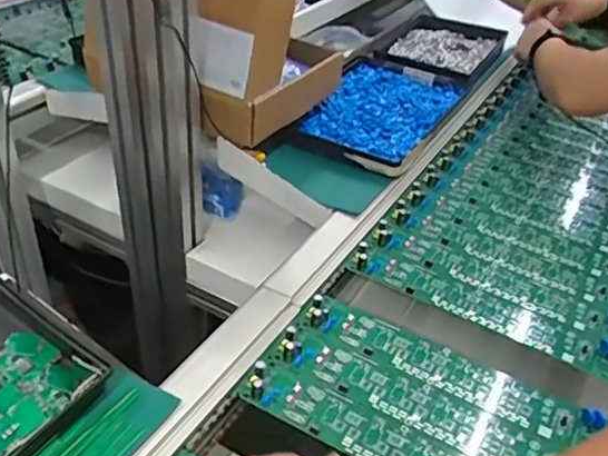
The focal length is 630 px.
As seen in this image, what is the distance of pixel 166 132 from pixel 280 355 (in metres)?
0.324

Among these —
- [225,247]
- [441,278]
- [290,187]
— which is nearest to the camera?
[441,278]

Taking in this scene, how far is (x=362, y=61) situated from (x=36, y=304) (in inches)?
26.77

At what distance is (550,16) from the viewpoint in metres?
1.094

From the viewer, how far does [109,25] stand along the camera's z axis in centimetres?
70.6

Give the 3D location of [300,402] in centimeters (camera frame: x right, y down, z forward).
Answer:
(-0.3, 14.1, 51.1)

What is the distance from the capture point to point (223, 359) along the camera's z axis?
0.535m

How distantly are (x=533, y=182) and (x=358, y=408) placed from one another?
0.441m

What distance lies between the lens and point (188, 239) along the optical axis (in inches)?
31.82

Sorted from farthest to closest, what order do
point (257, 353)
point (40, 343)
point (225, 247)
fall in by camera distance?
point (225, 247) > point (257, 353) > point (40, 343)

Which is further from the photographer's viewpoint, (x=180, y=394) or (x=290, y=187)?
(x=290, y=187)

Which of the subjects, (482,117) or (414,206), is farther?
(482,117)

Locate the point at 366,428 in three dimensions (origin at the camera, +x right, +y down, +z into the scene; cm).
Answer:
(4.9, 15.7, 49.4)

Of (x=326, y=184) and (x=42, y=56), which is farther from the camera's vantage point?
(x=42, y=56)

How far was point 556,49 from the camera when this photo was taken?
2.733 feet

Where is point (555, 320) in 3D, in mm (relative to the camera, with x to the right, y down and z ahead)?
(242, 90, 604)

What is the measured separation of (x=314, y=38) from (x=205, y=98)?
1.854ft

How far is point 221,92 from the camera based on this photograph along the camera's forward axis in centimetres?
71.7

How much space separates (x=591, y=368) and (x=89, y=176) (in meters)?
0.683

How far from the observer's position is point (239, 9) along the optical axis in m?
0.706

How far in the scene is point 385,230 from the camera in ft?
2.257

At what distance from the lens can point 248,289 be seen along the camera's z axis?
2.592ft

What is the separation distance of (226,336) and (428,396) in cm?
18.1
